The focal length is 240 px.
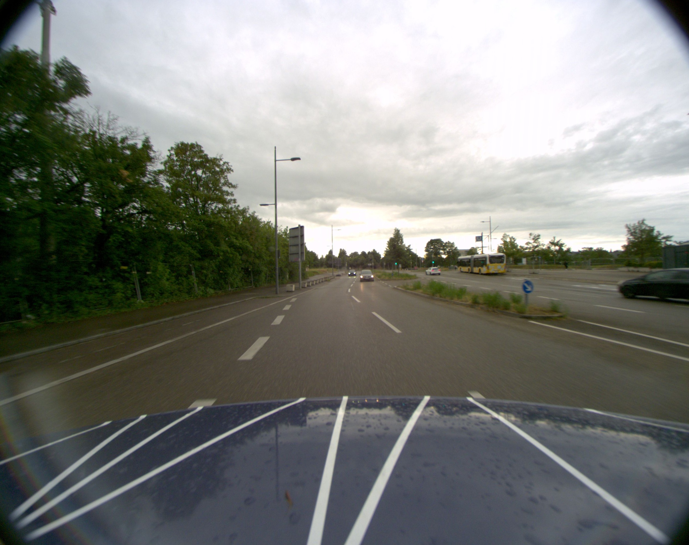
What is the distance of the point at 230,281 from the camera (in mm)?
16884

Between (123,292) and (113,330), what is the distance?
3.97 meters

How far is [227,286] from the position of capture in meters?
16.8

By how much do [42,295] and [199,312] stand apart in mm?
4125

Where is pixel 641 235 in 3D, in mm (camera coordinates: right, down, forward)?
(34004, -4571, 27834)

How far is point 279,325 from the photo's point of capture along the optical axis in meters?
7.65

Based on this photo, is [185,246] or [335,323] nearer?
[335,323]

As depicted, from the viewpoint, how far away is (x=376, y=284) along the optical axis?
24.8 metres

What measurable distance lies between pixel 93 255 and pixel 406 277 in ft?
96.4

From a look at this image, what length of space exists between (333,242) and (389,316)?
130 ft

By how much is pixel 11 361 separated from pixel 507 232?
49.8 metres

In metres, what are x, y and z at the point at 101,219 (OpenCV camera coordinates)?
(-10.00, -2.26, 9.92)

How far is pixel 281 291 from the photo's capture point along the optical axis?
1896cm

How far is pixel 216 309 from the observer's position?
10.8 metres

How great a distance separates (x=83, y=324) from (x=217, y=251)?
8.15 meters

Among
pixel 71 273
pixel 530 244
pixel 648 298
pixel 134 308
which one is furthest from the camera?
pixel 530 244

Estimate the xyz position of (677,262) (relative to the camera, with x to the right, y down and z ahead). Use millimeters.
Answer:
(26526, -995, 19340)

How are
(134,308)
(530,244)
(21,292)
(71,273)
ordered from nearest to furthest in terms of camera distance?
(21,292)
(71,273)
(134,308)
(530,244)

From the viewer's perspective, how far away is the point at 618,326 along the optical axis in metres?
6.48

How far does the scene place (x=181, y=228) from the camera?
14.3 metres

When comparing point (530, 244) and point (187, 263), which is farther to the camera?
point (530, 244)

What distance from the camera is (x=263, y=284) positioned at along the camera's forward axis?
22743 millimetres

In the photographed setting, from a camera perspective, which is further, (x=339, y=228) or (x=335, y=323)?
(x=339, y=228)
